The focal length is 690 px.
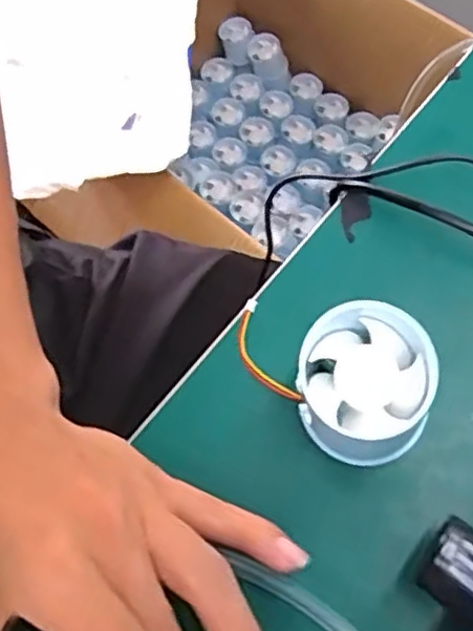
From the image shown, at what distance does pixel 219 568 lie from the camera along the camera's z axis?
0.857 feet

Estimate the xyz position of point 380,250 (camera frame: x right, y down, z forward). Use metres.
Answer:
(0.070, -0.032, 0.330)

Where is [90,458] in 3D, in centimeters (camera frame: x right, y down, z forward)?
(-5.5, 5.2, 28.7)

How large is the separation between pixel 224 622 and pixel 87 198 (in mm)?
574

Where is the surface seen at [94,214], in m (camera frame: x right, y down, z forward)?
(-0.152, -0.113, 0.758)

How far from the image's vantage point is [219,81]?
106.7 cm

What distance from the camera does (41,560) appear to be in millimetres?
243

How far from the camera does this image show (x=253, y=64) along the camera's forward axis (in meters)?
1.026

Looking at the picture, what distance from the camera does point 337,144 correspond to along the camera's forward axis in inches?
39.26

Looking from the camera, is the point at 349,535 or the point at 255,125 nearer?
the point at 349,535

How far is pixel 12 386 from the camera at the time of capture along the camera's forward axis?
1.012 feet

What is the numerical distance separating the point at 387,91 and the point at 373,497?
75.3cm

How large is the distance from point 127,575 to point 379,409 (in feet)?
0.338

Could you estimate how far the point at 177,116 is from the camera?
0.688 metres

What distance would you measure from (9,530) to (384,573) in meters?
0.143

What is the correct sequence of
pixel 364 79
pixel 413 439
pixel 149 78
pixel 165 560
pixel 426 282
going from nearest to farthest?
pixel 165 560
pixel 413 439
pixel 426 282
pixel 149 78
pixel 364 79

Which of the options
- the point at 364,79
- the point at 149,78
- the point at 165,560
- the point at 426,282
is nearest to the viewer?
the point at 165,560

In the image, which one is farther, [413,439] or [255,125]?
[255,125]

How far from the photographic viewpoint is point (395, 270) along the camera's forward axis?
32.6cm

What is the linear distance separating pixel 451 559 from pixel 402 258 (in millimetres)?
134

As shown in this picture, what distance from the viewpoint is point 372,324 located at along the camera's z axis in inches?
10.87

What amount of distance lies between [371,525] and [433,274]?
0.370ft
